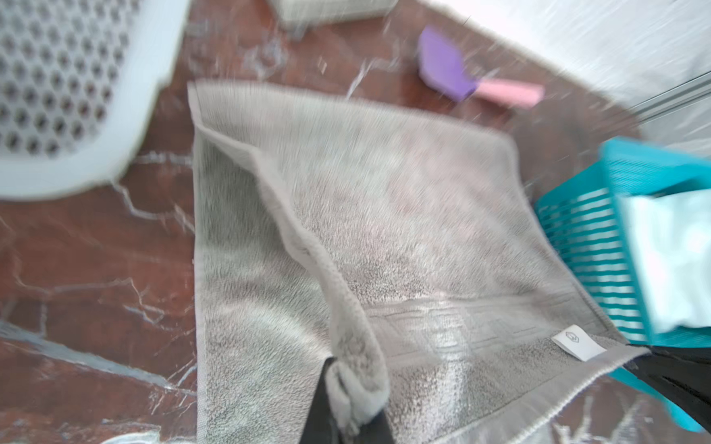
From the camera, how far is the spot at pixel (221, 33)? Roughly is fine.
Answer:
Approx. 25cm
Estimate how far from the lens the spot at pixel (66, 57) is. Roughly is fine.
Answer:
Approx. 19cm
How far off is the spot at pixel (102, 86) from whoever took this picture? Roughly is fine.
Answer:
Approx. 20cm
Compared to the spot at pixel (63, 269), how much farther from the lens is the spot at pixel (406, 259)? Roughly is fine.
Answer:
Approx. 8cm
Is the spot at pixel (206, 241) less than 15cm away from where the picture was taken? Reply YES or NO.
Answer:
NO
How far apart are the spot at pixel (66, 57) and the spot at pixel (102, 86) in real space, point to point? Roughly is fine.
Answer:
Approx. 3cm
